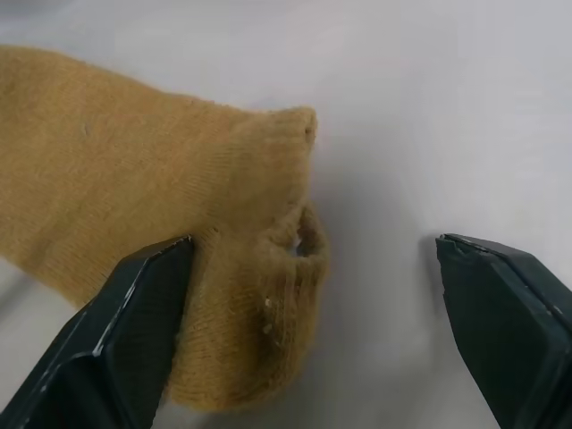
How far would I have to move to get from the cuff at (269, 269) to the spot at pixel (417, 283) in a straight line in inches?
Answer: 1.9 inches.
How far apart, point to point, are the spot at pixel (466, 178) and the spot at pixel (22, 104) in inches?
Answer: 6.2 inches.
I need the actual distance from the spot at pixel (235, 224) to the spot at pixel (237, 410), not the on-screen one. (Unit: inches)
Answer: 1.8 inches.
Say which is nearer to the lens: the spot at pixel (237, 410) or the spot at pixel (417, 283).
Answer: The spot at pixel (237, 410).
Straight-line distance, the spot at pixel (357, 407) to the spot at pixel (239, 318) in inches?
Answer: 1.5 inches.
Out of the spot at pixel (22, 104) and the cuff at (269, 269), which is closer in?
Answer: The cuff at (269, 269).
